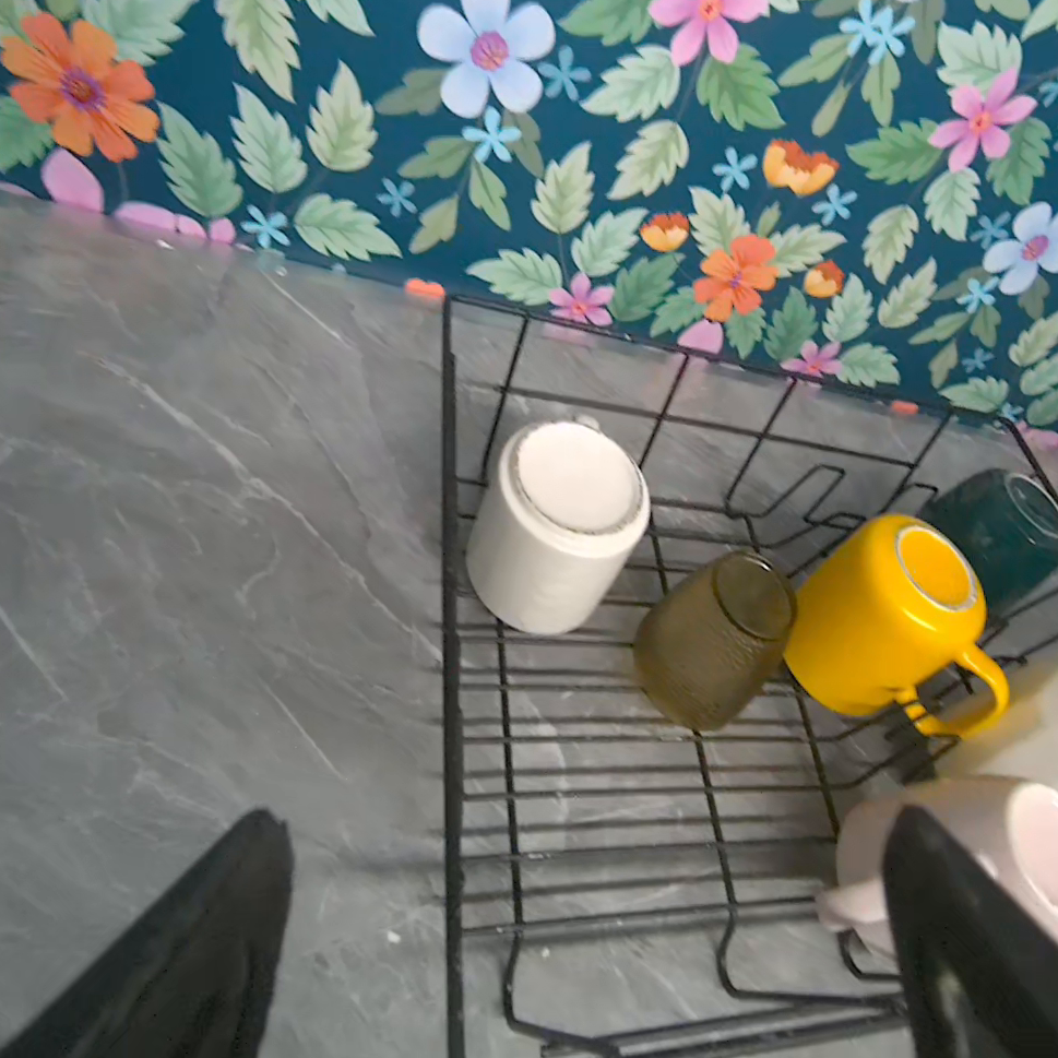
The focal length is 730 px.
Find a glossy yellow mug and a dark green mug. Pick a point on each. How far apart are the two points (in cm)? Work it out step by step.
Glossy yellow mug: pixel (892, 604), depth ≈ 38.9 cm
Dark green mug: pixel (1001, 518), depth ≈ 44.8 cm
Gap across the image ≈ 9.8 cm
Depth gap = 44.8 − 38.9 = 5.9 cm
Total distance = √(gap across the image² + depth gap²) = √(9.8² + 5.9²) = 11.4 cm
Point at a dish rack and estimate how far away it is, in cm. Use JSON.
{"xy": [638, 841], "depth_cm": 37.8}
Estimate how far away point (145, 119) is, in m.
0.49
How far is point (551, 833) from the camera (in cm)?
36.4
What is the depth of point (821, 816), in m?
0.42
